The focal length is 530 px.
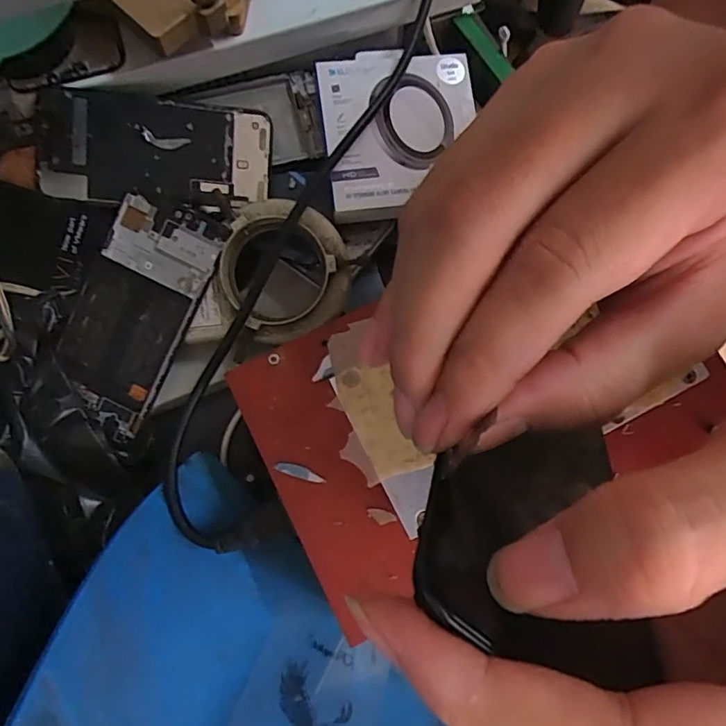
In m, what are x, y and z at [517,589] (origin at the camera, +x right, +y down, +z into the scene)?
(0.032, 0.046, 0.109)

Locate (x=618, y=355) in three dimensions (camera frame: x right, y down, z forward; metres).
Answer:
(0.061, -0.002, 0.127)

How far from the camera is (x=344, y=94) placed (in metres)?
0.357

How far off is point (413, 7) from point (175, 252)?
23.6cm

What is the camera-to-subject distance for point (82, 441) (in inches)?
13.21

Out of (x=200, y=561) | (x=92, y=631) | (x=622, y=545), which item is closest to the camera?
(x=622, y=545)

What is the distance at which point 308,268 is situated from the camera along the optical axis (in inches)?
14.55

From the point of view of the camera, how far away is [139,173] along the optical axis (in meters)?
0.355

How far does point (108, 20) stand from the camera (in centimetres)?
33.4

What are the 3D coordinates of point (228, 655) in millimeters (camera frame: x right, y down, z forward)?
(-76, 165, 301)

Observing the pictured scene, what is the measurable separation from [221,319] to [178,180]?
3.91 inches

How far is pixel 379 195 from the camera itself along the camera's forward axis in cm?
35.3

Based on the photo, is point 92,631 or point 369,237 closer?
point 92,631

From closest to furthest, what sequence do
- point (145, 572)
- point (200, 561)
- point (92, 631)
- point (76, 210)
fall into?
1. point (92, 631)
2. point (145, 572)
3. point (200, 561)
4. point (76, 210)

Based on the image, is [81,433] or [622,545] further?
[81,433]

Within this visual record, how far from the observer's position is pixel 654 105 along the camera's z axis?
0.363 ft

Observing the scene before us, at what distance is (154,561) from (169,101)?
0.290m

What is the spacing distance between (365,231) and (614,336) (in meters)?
0.274

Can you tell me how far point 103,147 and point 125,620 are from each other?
0.287 metres

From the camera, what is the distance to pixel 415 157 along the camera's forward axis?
1.164 feet

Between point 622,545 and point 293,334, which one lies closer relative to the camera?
point 622,545

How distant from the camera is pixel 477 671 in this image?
9.6 cm

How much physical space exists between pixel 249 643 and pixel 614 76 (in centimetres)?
32.1
